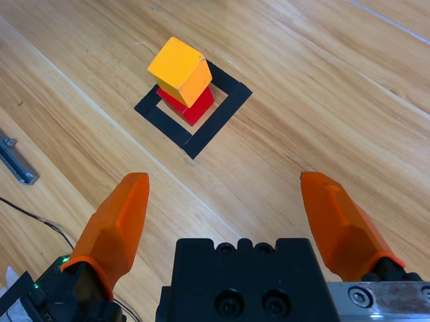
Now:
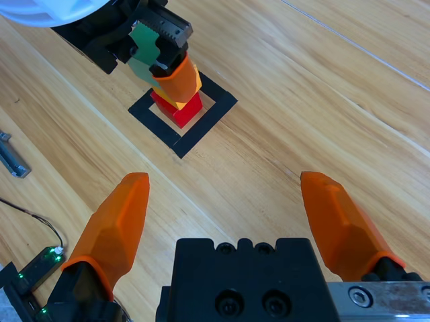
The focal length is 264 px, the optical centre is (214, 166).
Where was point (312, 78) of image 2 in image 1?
[336, 62]
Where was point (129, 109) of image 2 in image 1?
[135, 107]
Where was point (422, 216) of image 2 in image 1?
out of view
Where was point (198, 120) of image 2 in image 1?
[210, 116]
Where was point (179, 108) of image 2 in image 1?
[188, 105]
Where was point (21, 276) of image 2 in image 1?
[36, 286]
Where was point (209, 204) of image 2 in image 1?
[226, 208]
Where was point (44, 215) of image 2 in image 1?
[55, 222]
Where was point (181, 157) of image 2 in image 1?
[193, 157]
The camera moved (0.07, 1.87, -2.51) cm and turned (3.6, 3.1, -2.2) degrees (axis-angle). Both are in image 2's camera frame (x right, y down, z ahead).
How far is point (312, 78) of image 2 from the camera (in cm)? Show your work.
Same point in image 1: (336, 62)
Lens distortion: small
Without the rotation = (336, 62) rotated by (-3.6, -3.1, 2.2) degrees = (320, 87)
Shift in y = 87 - 78 = 9 px, too small to triangulate
Depth ~ 32.8 cm
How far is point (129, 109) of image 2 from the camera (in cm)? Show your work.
Same point in image 1: (135, 107)
Lens distortion: small
Without the rotation = (135, 107) rotated by (-3.6, -3.1, 2.2) degrees = (122, 120)
Shift in y = 120 - 109 = 11 px
Pixels from centre = 120 - 166 = -46 px
Depth = (focal length * move down - pixels from centre * move ahead) / shift = (264 * 1.87 - (-46) * (-2.51)) / 11 = (493.68 - 115.46) / 11 = 378.22 / 11 = 34.4 cm
